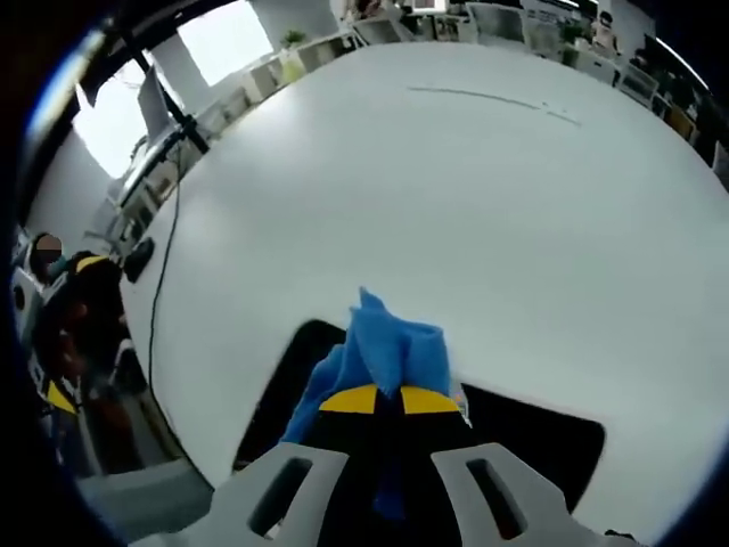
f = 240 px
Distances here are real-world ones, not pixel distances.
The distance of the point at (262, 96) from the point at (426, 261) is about 406.6cm.
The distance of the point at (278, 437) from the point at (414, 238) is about 17.3cm.
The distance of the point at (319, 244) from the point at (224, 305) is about 10.8cm.
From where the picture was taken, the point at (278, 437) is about 12.7cm away.
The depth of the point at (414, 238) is 17.5cm.
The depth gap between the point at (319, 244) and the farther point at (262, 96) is 236.5cm.
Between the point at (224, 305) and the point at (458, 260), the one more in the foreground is the point at (458, 260).
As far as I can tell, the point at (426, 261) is 16.5cm from the camera.
